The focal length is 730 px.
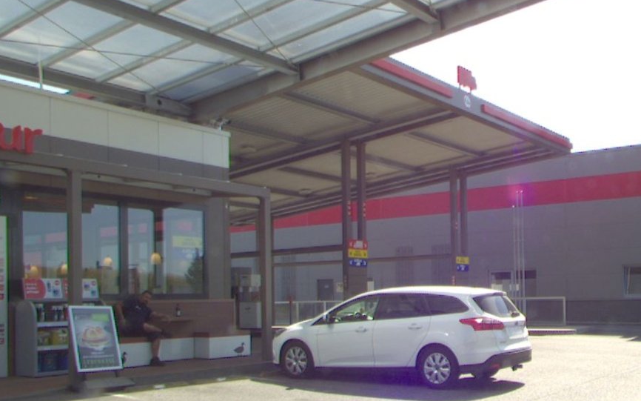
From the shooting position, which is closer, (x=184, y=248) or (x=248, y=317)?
(x=184, y=248)

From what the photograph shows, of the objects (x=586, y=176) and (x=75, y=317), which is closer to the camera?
(x=75, y=317)

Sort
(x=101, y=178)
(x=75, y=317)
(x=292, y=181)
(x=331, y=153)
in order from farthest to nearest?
(x=292, y=181)
(x=331, y=153)
(x=101, y=178)
(x=75, y=317)

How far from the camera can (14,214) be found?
12275 mm

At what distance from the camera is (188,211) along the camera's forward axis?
1621 cm

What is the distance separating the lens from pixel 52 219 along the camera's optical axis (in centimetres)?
1905

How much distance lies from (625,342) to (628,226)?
10.6 meters

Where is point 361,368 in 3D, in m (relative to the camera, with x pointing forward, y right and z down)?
(11.27, 0.64, 2.51)

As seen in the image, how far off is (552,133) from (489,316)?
49.3 ft

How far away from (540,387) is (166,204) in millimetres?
7670

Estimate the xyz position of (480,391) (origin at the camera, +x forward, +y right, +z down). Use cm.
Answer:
(1009, 229, 264)

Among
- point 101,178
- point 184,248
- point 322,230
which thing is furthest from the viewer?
point 322,230

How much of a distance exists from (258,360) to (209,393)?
3.20 metres

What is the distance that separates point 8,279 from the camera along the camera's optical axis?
39.7 feet

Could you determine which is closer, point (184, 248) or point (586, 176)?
point (184, 248)

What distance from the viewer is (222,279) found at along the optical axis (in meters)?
15.2

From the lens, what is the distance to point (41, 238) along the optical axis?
21452 mm

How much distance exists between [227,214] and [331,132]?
7724 millimetres

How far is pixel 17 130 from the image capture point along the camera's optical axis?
10677 mm

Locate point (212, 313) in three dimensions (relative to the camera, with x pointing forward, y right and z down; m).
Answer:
(14.82, -2.07, 2.15)

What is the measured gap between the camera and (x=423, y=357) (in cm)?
1067

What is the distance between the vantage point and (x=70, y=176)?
11.3m

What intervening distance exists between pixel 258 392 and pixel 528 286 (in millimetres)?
23235
